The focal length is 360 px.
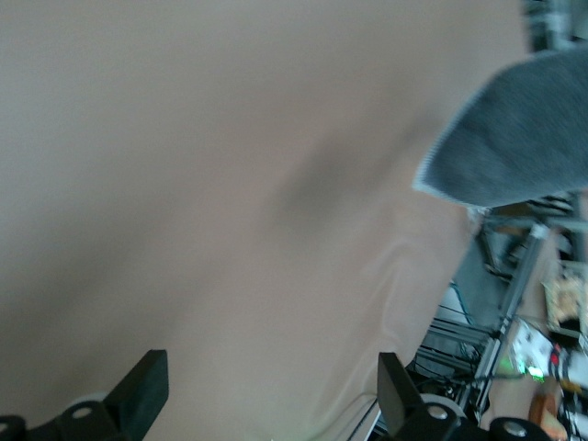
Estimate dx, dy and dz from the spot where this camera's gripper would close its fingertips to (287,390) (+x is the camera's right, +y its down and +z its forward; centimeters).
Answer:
(-0.7, 22.7, 45.2)

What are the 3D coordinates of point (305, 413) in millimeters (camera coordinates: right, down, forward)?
(16, 349, 652)

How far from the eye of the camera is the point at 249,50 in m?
0.53

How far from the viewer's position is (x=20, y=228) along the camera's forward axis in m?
0.35

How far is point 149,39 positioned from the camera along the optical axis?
42.8cm

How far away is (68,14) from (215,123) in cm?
19.4

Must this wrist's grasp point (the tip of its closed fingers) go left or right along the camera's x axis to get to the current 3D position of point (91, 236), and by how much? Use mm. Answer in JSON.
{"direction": "left", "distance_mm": 222}

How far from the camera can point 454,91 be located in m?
0.97

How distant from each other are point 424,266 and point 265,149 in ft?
1.89

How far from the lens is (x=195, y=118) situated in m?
0.47

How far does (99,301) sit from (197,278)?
124mm

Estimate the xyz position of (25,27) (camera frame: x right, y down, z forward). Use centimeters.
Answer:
(-26.8, -19.5, 35.0)

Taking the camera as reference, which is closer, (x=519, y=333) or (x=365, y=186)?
(x=365, y=186)

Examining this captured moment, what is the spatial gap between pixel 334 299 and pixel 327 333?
2.65 inches

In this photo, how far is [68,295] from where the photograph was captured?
0.39m

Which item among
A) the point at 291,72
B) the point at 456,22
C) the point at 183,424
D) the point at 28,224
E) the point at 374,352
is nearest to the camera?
the point at 28,224

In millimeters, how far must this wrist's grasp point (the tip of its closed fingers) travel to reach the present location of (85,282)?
326

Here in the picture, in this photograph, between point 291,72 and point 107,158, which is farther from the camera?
point 291,72

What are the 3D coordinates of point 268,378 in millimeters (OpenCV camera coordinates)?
(-46, 256, 587)

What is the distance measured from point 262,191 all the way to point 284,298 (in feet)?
0.60

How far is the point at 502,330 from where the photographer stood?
5.220 feet

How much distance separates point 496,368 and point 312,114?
1466 millimetres

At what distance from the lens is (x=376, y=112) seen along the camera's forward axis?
2.430 ft

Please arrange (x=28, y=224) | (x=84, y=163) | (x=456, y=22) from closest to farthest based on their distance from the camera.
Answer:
(x=28, y=224)
(x=84, y=163)
(x=456, y=22)

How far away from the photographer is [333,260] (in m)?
0.68

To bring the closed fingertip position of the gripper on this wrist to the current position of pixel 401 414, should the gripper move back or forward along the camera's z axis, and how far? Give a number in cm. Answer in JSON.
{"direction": "back", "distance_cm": 4.7}
